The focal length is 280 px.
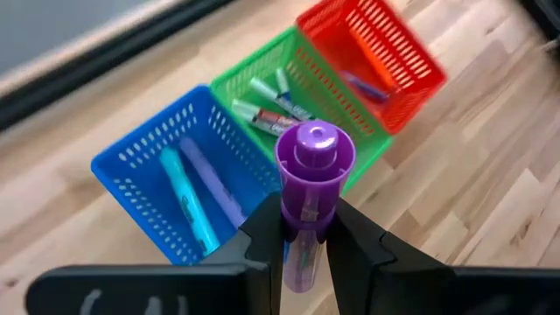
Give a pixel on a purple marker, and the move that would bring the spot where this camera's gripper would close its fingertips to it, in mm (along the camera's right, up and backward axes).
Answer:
[314, 166], offset (-2, 17, 41)

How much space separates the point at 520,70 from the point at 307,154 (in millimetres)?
533

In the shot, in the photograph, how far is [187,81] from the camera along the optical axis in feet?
0.98

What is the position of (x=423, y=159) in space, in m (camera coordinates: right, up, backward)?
(0.179, 0.000, -0.358)

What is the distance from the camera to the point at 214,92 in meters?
0.24

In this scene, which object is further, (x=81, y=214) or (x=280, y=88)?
(x=280, y=88)

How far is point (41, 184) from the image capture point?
0.25m

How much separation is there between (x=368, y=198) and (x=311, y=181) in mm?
282

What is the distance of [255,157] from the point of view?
0.26 m

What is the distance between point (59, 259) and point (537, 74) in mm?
665

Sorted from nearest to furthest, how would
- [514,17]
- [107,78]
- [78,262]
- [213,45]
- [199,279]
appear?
[199,279] → [78,262] → [107,78] → [213,45] → [514,17]

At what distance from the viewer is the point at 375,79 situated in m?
0.35

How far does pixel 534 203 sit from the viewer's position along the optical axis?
39.2 cm

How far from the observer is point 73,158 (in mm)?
260

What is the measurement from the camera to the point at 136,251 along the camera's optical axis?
260 millimetres

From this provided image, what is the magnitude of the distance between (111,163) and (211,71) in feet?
0.47

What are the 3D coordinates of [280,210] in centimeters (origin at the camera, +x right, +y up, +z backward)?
(0.0, -1.6, -9.0)

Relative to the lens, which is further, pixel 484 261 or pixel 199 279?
pixel 484 261
